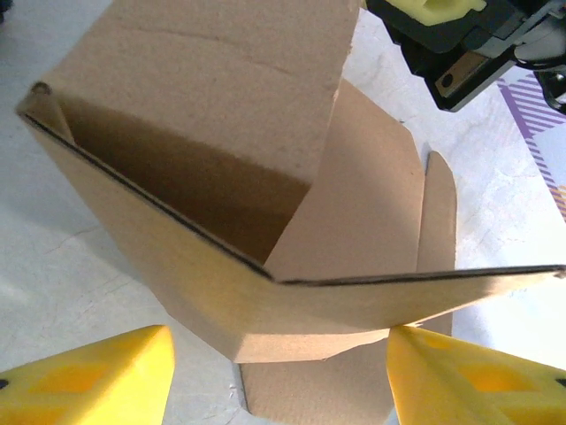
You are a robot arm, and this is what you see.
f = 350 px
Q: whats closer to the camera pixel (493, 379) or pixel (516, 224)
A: pixel (493, 379)
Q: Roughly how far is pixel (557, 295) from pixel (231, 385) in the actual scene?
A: approx. 0.421 m
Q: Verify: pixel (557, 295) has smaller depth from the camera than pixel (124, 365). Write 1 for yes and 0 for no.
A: 0
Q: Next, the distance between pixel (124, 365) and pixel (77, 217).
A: approx. 0.123 m
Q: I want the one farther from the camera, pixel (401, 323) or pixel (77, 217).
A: pixel (77, 217)
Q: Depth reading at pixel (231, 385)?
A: approx. 0.183 m
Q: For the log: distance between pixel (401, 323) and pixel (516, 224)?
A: approx. 0.402 m
